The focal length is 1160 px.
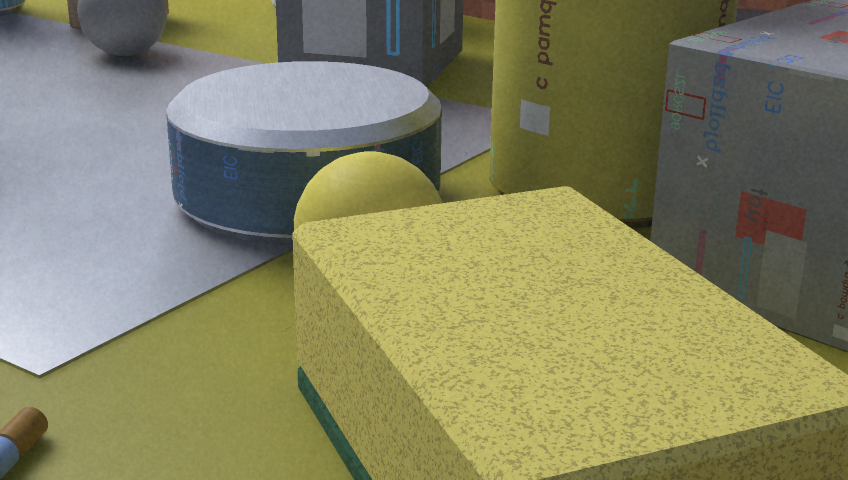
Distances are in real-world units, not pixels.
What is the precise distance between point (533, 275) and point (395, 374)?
0.140 ft

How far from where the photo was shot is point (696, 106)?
0.295 m

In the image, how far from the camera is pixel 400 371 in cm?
19.6

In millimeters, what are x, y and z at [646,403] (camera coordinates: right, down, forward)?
(35, 26, 184)

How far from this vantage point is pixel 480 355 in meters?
0.198

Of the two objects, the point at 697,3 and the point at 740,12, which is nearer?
the point at 697,3

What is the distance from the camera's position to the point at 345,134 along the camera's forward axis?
1.076ft

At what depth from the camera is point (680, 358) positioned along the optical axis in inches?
7.79

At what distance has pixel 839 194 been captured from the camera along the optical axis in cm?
27.4

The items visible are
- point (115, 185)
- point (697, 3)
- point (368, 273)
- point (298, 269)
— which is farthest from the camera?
point (115, 185)

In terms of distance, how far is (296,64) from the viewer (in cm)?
39.2

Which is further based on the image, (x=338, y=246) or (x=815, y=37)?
(x=815, y=37)

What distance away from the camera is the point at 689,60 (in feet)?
0.960

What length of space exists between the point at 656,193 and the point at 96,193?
181 mm

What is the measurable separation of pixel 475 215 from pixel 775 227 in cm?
8.3

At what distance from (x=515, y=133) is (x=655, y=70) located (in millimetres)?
48

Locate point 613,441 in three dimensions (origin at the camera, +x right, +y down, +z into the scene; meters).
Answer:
(0.028, 0.030, 0.174)

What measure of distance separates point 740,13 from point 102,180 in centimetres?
26.6

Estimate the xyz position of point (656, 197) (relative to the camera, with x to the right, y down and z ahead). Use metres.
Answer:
(0.062, -0.011, 0.311)

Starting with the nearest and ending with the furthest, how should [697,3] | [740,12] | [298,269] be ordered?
[298,269], [697,3], [740,12]

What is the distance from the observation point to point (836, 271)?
281mm

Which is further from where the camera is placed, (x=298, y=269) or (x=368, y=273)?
(x=298, y=269)

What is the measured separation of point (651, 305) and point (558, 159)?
0.450 ft
